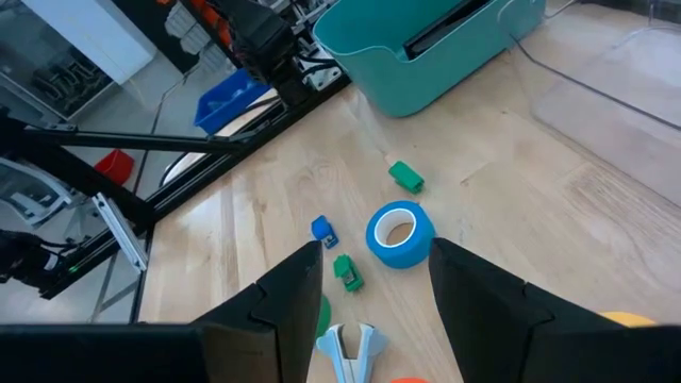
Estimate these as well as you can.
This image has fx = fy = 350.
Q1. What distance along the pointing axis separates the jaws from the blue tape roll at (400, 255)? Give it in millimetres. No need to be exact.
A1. 175 mm

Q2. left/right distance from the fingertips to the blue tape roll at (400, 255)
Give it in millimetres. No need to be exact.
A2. Right by 41 mm

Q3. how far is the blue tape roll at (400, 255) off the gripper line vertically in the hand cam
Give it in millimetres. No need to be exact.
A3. Down by 105 mm

